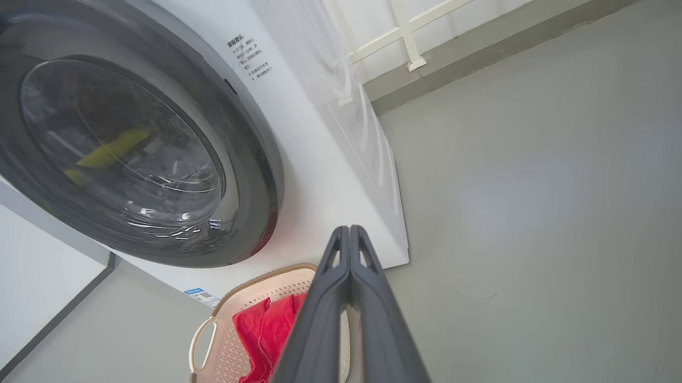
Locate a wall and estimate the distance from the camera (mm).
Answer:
(419, 35), 1068 mm

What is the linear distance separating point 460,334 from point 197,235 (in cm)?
47.5

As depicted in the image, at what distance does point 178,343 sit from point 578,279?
0.93 m

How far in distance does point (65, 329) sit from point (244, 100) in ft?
5.41

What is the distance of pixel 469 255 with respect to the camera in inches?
19.23

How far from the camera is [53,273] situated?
1126mm

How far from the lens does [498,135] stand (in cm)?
68.3

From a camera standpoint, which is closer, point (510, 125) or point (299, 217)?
point (299, 217)

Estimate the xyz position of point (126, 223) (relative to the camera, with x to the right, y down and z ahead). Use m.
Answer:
(-0.400, 0.062, 0.470)

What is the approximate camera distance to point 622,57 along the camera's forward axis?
65.1 cm

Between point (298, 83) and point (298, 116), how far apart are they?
40mm

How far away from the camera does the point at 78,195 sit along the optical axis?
0.44m

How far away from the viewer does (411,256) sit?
0.55m

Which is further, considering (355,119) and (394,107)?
(394,107)

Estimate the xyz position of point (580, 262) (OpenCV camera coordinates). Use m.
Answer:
(0.374, 0.113, 0.388)

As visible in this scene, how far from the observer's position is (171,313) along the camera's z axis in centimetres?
81.8

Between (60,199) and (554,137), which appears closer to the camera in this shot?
(60,199)

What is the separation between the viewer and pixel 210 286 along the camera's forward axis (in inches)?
24.58
